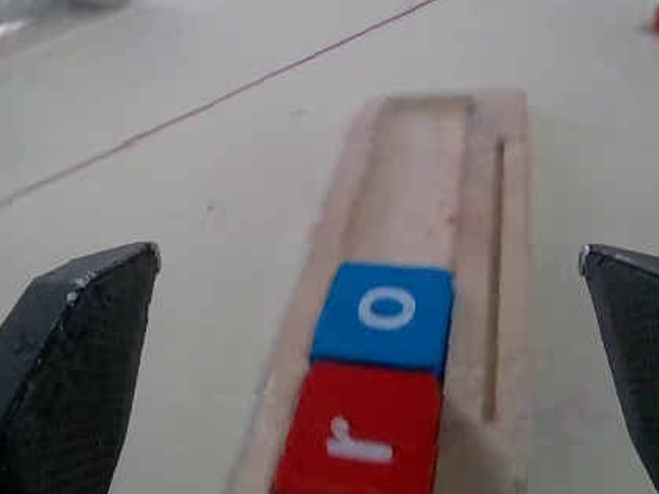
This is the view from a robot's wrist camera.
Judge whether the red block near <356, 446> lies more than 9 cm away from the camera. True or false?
true
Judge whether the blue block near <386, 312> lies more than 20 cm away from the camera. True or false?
false
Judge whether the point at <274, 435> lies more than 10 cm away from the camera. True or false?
true
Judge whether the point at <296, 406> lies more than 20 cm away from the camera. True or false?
false
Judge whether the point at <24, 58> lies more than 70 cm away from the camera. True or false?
false
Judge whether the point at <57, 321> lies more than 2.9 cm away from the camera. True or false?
true
